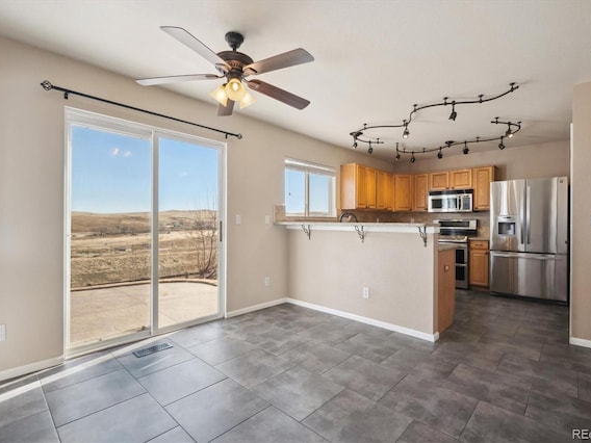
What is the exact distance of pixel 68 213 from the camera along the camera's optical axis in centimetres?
280

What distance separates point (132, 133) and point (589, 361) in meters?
4.77

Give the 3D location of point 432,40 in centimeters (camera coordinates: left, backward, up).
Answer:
(-104, -226, 138)

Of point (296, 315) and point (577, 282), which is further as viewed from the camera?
point (296, 315)

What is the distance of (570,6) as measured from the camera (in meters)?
1.86

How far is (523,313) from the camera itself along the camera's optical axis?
396 centimetres

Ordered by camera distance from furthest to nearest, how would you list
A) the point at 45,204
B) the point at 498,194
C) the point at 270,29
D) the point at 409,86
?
the point at 498,194
the point at 409,86
the point at 45,204
the point at 270,29

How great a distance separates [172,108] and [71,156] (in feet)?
3.59

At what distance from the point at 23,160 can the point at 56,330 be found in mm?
1430

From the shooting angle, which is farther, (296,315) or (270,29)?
(296,315)

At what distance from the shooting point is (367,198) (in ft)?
19.1

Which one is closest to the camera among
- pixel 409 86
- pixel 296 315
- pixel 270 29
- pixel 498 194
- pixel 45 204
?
pixel 270 29

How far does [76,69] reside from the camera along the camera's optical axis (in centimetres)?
275

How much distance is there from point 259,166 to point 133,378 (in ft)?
9.21

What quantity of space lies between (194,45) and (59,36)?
4.55ft

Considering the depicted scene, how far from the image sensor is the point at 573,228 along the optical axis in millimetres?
2908

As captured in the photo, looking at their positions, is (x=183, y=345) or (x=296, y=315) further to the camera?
(x=296, y=315)

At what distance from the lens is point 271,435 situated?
174 centimetres

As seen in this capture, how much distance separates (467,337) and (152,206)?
362 cm

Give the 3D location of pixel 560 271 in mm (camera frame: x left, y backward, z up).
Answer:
(-3942, -4355, -749)

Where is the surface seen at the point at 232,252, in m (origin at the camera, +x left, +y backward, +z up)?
(0.80, -3.94, -0.39)

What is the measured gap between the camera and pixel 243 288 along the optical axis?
13.3 feet

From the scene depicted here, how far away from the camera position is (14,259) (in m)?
2.48
